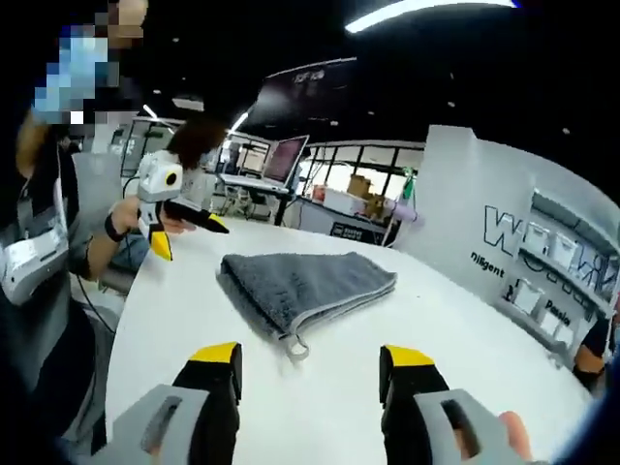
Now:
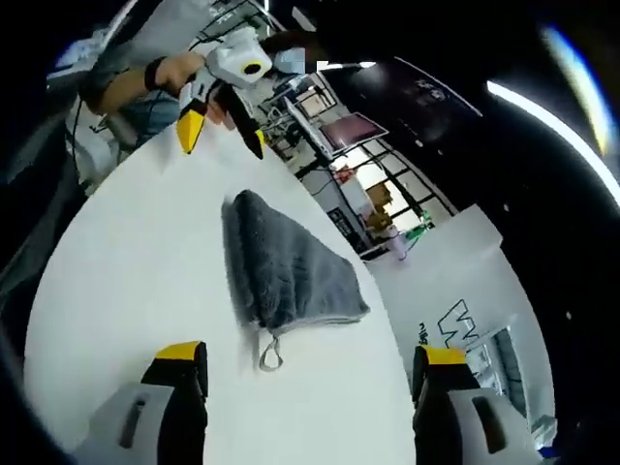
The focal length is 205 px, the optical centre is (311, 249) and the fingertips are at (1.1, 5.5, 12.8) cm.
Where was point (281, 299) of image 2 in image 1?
[284, 305]
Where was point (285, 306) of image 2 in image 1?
[288, 308]
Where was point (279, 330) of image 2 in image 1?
[293, 327]
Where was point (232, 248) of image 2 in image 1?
[235, 296]
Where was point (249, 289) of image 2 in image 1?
[258, 314]
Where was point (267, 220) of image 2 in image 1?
[250, 265]
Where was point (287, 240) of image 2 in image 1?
[274, 268]
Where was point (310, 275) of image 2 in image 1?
[307, 279]
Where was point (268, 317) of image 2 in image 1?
[280, 323]
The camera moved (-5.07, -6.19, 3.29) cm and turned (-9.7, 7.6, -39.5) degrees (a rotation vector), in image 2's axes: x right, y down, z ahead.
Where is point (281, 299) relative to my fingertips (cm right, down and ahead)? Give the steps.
Match in image 1: (284, 305)
Lens distortion: small
With the camera's turn undone = (284, 305) rotated by (9.7, -7.6, 39.5) degrees = (240, 234)
Parallax in y = 234 − 299 = -65 px
Pixels from centre = 234 − 249 = -15 px
Depth = (focal length × move down − pixels from centre × move ahead) / parallax = (205 × (-6.19) − (-15) × 3.29) / (-65) = (-1268.95 − (-49.35)) / (-65) = -1219.6 / (-65) = 18.8 cm
Right of the camera = (x − centre x) × depth / focal length = (281 − 311) × 18.8 / 205 = -2.8 cm
Down from the camera = (y − centre y) × depth / focal length = (299 − 249) × 18.8 / 205 = 4.6 cm
From the fingertips = (right, down, depth) − fingertips = (-2.8, 4.6, 18.8) − (1.1, 5.5, 12.8) = (-3.9, -0.9, 6.0) cm
Is that point where the fingertips would close? no
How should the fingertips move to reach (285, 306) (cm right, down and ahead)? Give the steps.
Match in image 1: (288, 308)
Lens distortion: small
With the camera's turn undone = (288, 308) rotated by (9.7, -7.6, 39.5) degrees = (241, 239)
Parallax in y = 239 − 306 = -67 px
Pixels from centre = 239 − 249 = -10 px
Depth = (focal length × move down − pixels from centre × move ahead) / parallax = (205 × (-6.19) − (-10) × 3.29) / (-67) = (-1268.95 − (-32.9)) / (-67) = -1236.05 / (-67) = 18.4 cm
Right of the camera ≈ -2.4 cm
Down from the camera ≈ 5.3 cm
From the fingertips = (right, down, depth) − fingertips = (-2.4, 5.3, 18.4) − (1.1, 5.5, 12.8) = (-3.5, -0.2, 5.6) cm
Is that point where the fingertips would close? no
